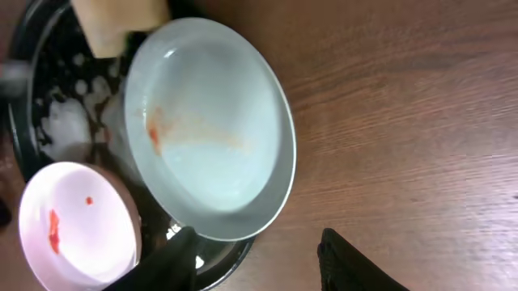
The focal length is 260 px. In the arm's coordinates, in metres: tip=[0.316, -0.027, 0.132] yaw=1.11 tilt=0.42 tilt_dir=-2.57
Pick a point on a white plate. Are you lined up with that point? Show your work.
White plate: at (211, 132)
Going straight down, the gripper lands at: (316, 152)
Error right in the image ≈ -0.100 m
Error up in the image ≈ 0.011 m
Image right, in the arm's axes = (cos(yaw), sin(yaw)) = (cos(1.11), sin(1.11)) = (0.445, 0.896)
Image up, in the arm's axes = (-sin(yaw), cos(yaw)) = (-0.896, 0.445)
Move = error right * image right + error up * image up = -0.100 * (0.445, 0.896) + 0.011 * (-0.896, 0.445) = (-0.054, -0.085) m
Target = tip + move = (0.316, -0.027) + (-0.054, -0.085) = (0.262, -0.112) m
Distance to move = sqrt((-0.054)^2 + (-0.085)^2) = 0.101 m
Lined up (within 0.02 m)? 0.101 >= 0.02, so no
